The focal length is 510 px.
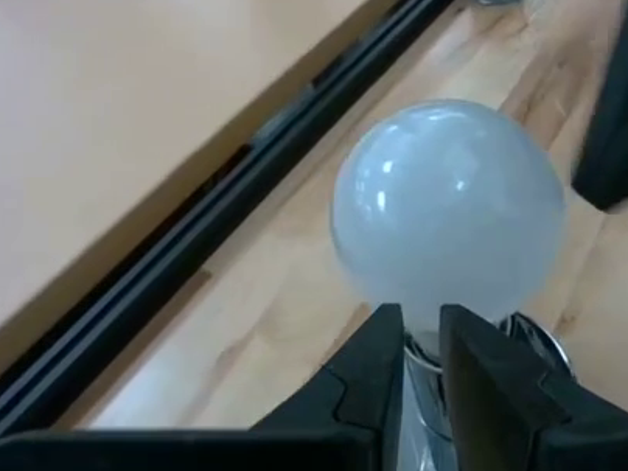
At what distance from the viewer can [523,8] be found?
0.414 m

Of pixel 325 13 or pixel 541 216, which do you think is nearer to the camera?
pixel 541 216

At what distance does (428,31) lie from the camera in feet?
1.397

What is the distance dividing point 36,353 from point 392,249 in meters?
0.293

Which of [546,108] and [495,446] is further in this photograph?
[546,108]

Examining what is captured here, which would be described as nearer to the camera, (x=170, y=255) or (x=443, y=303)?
(x=443, y=303)

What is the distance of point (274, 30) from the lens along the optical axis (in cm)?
48.0

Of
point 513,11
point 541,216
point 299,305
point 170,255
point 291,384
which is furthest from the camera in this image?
point 513,11

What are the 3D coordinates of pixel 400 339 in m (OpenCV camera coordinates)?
(0.015, 0.018, 0.084)

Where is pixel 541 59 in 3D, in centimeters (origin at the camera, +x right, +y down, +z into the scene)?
(17.2, -13.3, 36.1)

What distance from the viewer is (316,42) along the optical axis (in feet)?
1.458

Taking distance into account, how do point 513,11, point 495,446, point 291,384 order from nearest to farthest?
point 495,446 < point 291,384 < point 513,11

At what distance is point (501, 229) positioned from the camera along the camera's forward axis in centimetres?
10.5

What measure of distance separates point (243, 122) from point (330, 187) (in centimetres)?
11.2

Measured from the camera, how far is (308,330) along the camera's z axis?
0.265m

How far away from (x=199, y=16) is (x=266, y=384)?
42.9cm

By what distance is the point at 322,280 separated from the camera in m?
0.283

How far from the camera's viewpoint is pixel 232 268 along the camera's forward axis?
0.308 meters

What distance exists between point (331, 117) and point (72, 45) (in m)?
0.355

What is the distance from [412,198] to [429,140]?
1.5 cm

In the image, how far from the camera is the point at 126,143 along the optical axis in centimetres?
41.3

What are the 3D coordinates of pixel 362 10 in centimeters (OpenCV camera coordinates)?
(4.7, -21.2, 47.1)

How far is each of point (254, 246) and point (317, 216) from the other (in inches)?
1.69
